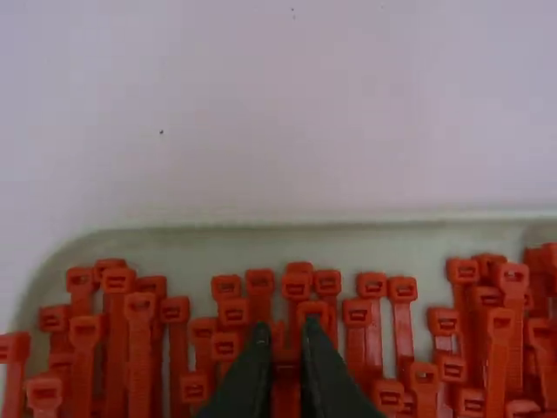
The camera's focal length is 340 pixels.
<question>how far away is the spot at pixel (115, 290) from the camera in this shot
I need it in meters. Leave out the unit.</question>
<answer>0.110</answer>
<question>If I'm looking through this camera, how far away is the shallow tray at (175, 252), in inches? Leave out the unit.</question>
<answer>4.8</answer>
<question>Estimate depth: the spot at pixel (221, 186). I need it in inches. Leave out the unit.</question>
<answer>5.1</answer>
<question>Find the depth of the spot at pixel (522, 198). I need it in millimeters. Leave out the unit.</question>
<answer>124</answer>
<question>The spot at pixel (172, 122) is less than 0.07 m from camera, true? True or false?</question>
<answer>false</answer>
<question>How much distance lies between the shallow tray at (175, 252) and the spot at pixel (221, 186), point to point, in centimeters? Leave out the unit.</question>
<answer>3.0</answer>
